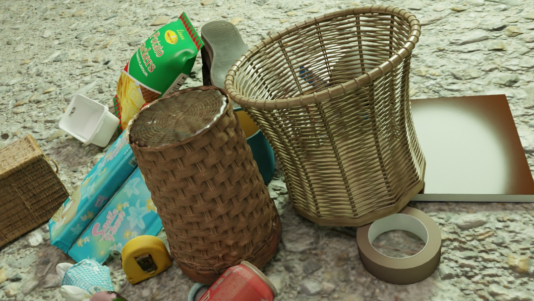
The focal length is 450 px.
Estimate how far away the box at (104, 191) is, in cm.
67.5
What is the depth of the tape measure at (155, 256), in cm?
60.3
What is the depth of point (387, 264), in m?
0.522
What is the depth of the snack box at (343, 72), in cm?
78.1
